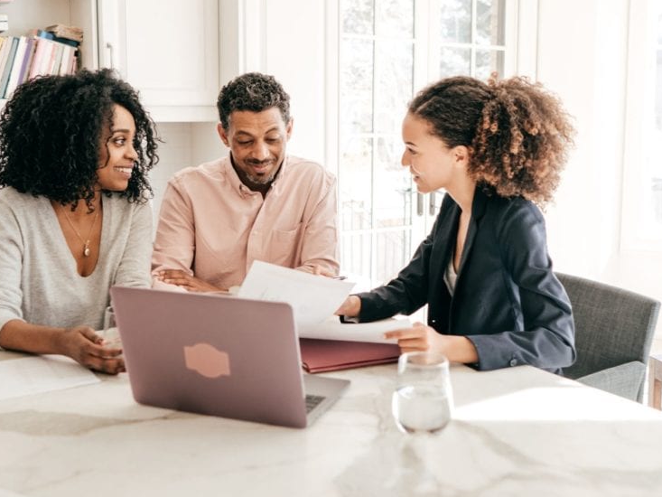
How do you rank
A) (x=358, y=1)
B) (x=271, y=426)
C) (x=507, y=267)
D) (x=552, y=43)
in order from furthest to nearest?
(x=552, y=43), (x=358, y=1), (x=507, y=267), (x=271, y=426)

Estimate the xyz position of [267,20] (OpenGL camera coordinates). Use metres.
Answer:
(-0.25, 0.89, -3.29)

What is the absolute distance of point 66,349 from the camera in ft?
5.08

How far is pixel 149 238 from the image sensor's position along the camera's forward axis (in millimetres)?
2051

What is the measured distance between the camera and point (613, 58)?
4354mm

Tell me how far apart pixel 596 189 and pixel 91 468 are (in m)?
3.72

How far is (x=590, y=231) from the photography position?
4395 mm

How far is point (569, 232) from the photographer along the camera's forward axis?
4397mm

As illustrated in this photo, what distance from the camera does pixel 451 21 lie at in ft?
13.0

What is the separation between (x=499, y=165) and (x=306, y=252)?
0.90m

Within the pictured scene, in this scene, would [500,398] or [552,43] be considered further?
[552,43]

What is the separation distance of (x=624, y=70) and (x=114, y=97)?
123 inches

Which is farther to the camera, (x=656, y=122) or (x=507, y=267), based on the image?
(x=656, y=122)

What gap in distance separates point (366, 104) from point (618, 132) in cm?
154

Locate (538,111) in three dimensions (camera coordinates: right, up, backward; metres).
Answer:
(0.45, 0.30, -1.84)

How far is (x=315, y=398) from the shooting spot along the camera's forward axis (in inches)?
53.1

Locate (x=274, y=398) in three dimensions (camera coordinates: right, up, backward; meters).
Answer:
(-0.08, -0.22, -1.22)

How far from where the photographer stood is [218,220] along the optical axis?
2.58 metres

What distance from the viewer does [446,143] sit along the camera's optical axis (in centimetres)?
189

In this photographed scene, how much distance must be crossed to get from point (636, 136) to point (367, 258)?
1648 mm

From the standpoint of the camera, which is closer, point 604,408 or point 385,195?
point 604,408

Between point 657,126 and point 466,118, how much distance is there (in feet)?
9.71

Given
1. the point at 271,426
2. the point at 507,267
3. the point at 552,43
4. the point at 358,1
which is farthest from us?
the point at 552,43
